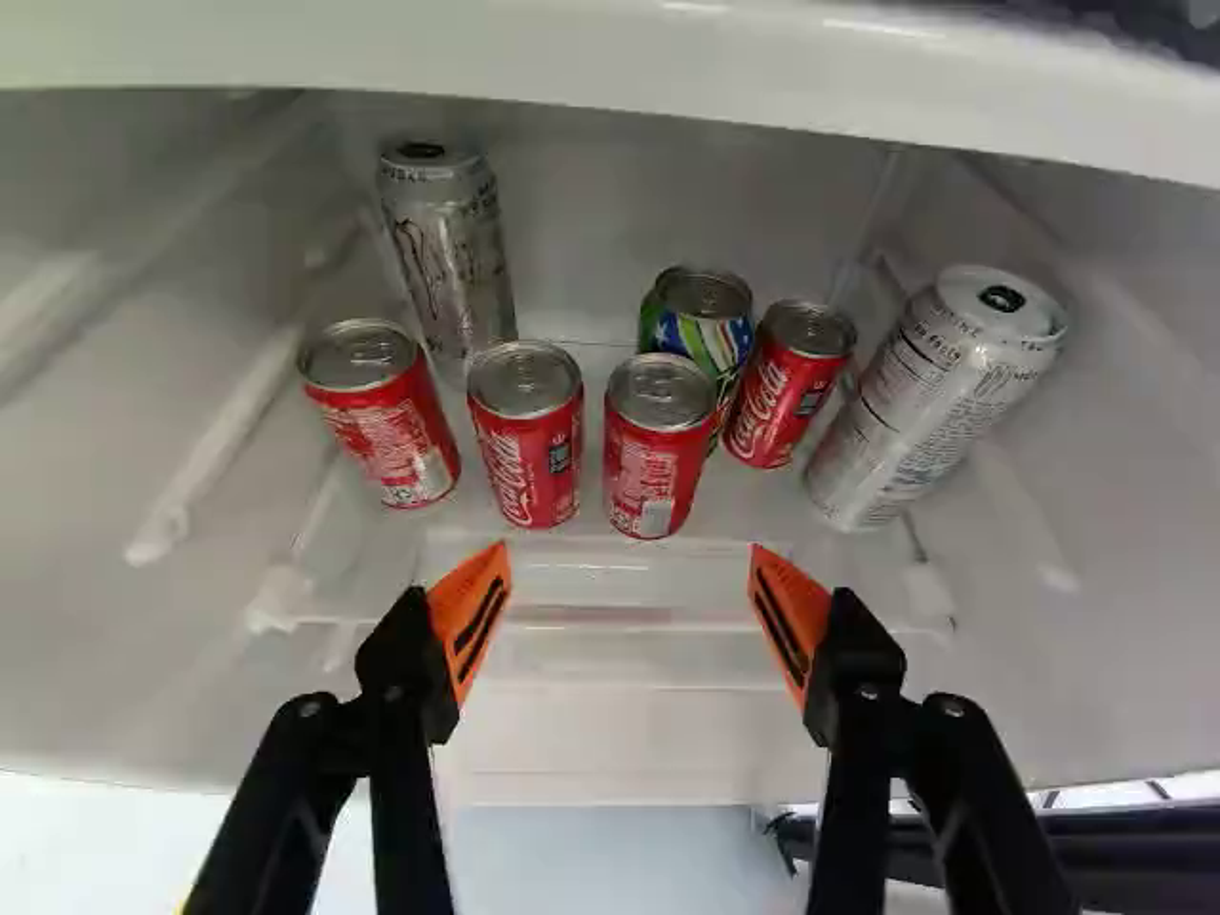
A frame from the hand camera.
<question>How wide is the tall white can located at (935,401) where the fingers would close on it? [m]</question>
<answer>~0.063 meters.</answer>
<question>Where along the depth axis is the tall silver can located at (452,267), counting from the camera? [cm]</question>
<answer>~26.3 centimeters.</answer>
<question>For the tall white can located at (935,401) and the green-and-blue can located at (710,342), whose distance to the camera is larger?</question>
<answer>The green-and-blue can.</answer>
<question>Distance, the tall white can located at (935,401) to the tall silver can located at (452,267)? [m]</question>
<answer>~0.262 meters.</answer>
